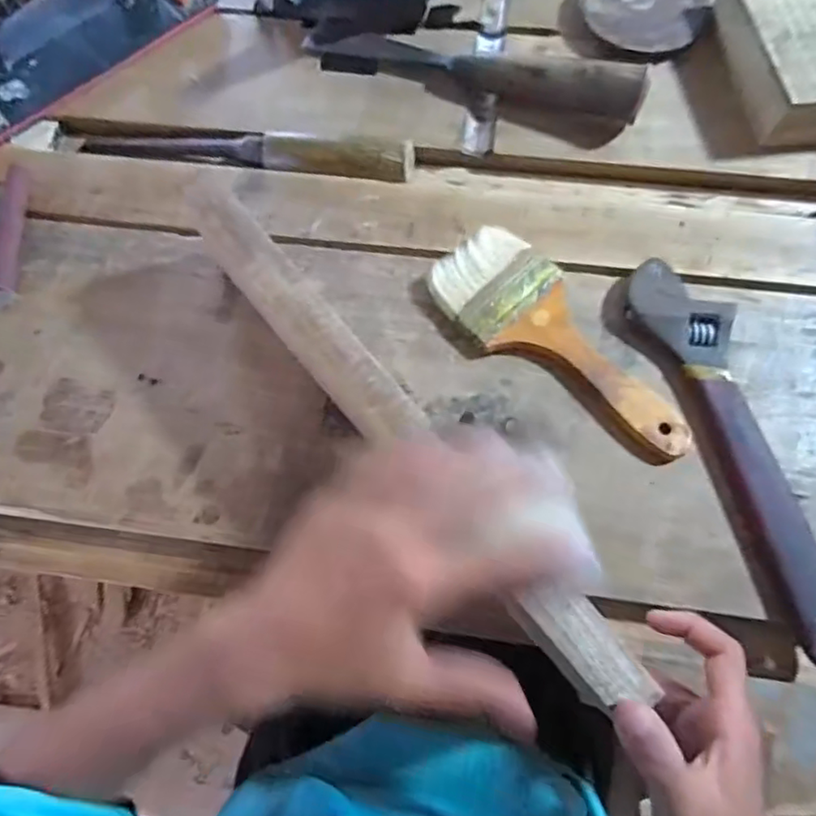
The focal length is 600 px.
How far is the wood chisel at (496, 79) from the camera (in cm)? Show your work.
Edge pixels: (304, 48), (648, 88)
True size across the line of sight ≈ 24.9 cm
Size in pixels = √((648 − 304)² + (88 − 48)²) = 346 px
Distance from the camera = focal length × true size ÷ size in pixels = 600 × 24.9 ÷ 346 = 43.2 cm
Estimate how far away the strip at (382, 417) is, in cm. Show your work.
Edge pixels: (188, 192), (627, 697)
True size across the line of sight ≈ 32.4 cm
Size in pixels = √((627 − 188)² + (697 − 192)²) = 669 px
Distance from the camera = focal length × true size ÷ size in pixels = 600 × 32.4 ÷ 669 = 29.1 cm
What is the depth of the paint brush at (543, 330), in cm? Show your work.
Edge pixels: (454, 248), (683, 456)
True size across the line of sight ≈ 19.3 cm
Size in pixels = √((683 − 454)² + (456 − 248)²) = 309 px
Distance from the camera = focal length × true size ÷ size in pixels = 600 × 19.3 ÷ 309 = 37.5 cm
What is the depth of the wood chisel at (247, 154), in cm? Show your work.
Edge pixels: (85, 140), (415, 163)
True size across the line of sight ≈ 23.9 cm
Size in pixels = √((415 − 85)² + (163 − 140)²) = 331 px
Distance from the camera = focal length × true size ÷ size in pixels = 600 × 23.9 ÷ 331 = 43.3 cm
